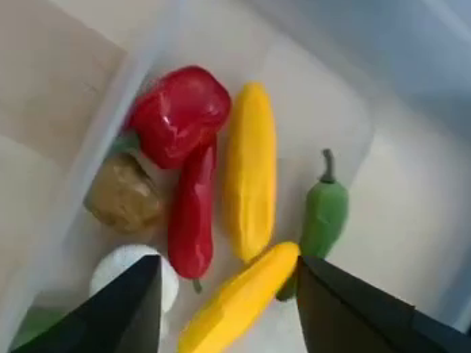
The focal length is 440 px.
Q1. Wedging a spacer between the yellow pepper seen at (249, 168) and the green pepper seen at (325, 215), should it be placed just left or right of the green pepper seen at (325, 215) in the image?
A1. left

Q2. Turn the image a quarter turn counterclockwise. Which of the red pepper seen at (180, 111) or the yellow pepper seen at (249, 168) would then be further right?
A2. the yellow pepper

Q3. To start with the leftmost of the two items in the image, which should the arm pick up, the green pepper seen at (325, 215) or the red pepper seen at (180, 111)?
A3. the red pepper

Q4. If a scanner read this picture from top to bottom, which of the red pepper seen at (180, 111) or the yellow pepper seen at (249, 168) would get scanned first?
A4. the red pepper

